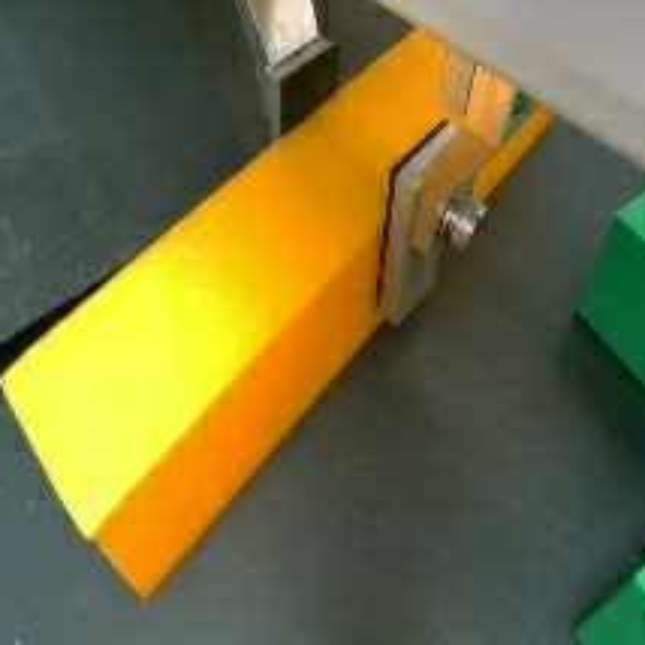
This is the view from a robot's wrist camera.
How far apart are the spot at pixel column 625, row 423 and the spot at pixel column 308, row 287 in real space, point to point (m)?
0.093 metres

Distance of the spot at pixel column 387, row 61 from the lens (m)?
0.150 metres

Estimate the camera's range to the spot at pixel column 456, row 296. [m]
0.154 metres

